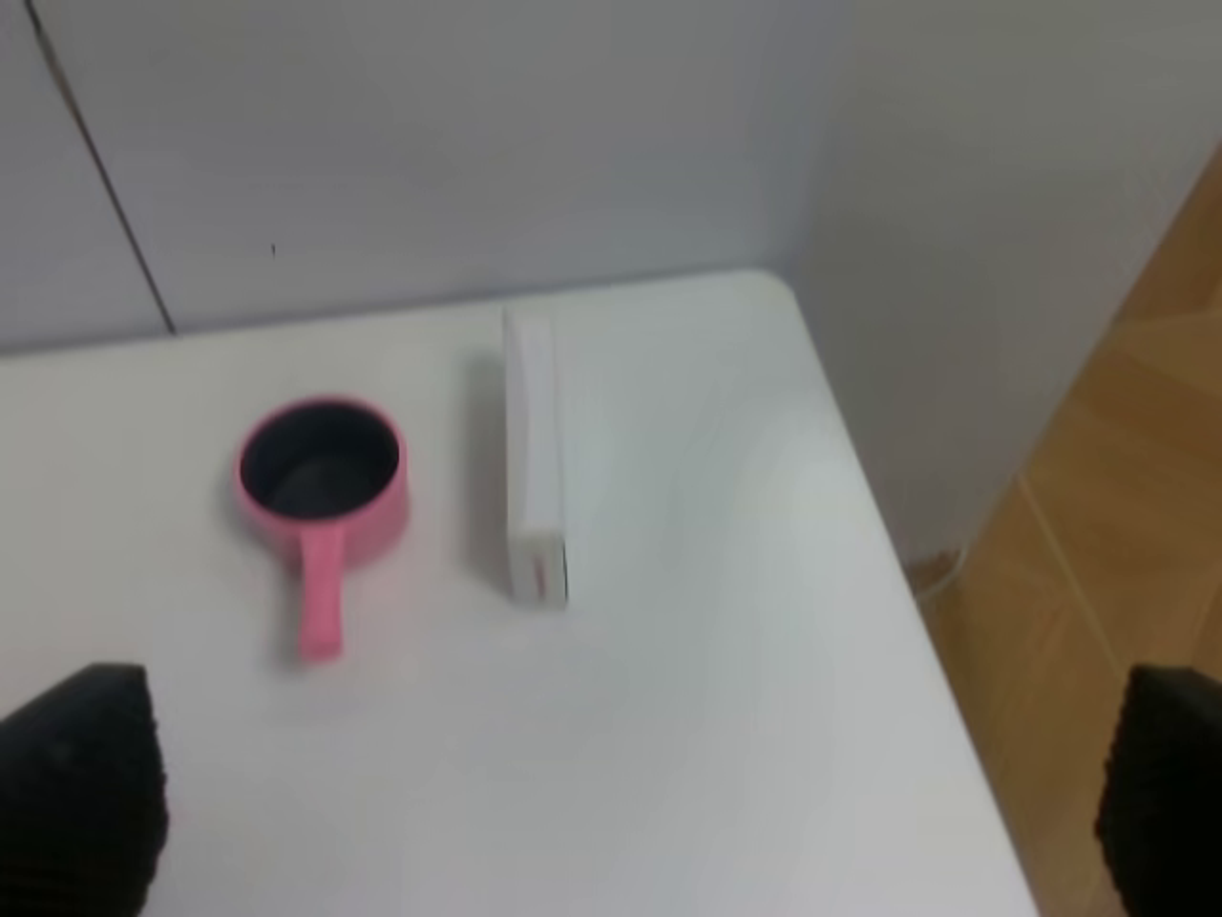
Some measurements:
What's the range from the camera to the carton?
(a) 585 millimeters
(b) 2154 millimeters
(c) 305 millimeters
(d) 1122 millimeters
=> (a)
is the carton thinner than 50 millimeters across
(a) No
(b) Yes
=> (b)
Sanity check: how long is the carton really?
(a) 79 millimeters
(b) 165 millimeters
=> (b)
